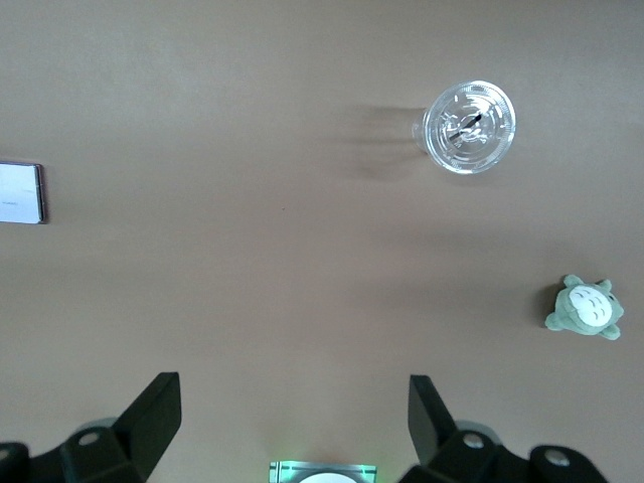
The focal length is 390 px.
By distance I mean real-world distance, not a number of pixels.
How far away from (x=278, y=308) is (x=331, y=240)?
139 millimetres

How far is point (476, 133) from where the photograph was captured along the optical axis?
1.386ft

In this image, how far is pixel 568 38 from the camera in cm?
53.0

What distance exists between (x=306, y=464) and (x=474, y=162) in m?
0.60

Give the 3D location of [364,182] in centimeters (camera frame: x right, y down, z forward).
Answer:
(5.9, -8.9, 57.3)

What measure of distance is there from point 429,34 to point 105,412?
2.582ft

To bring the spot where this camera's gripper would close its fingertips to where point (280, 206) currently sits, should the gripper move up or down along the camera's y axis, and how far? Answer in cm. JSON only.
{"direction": "up", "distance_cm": 11.4}

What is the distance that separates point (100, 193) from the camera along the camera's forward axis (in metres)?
0.57

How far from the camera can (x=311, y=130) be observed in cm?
55.1

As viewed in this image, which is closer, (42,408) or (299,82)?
(299,82)

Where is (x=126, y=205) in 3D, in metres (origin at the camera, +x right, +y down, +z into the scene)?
(-0.293, -0.055, 0.571)

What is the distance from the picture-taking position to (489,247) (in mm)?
605

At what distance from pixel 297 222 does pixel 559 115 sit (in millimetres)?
411

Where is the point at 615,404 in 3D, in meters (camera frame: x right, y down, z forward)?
(0.517, 0.287, 0.687)

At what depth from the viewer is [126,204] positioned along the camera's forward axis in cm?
57.1

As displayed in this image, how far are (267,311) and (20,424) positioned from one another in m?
0.48

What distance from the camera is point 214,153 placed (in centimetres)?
55.6

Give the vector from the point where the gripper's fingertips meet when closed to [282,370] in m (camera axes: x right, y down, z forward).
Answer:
(-0.060, 0.154, 0.488)

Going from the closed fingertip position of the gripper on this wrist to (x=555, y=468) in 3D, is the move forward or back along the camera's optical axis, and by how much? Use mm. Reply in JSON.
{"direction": "back", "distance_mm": 72}

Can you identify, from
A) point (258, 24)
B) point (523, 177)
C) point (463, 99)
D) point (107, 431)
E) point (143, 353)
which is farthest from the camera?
point (143, 353)

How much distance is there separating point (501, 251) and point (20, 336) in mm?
780

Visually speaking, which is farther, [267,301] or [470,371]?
[470,371]

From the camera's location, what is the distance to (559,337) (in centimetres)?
64.9

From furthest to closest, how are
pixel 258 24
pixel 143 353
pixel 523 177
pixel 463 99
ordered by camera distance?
pixel 143 353
pixel 523 177
pixel 258 24
pixel 463 99

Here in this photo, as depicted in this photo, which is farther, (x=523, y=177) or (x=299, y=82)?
(x=523, y=177)

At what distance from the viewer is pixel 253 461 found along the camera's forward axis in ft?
2.30

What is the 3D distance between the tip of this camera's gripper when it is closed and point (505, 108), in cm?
38.8
